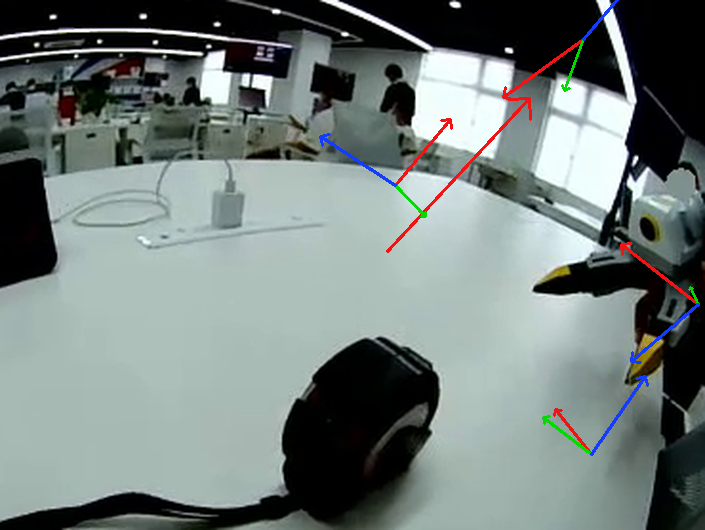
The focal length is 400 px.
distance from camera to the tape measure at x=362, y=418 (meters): 0.17
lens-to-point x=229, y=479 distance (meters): 0.19
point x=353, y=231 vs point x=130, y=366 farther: point x=353, y=231
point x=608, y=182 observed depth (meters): 4.64
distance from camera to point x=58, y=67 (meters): 5.06
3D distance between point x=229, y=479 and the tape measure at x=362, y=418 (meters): 0.09
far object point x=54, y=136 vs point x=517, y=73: point x=517, y=73
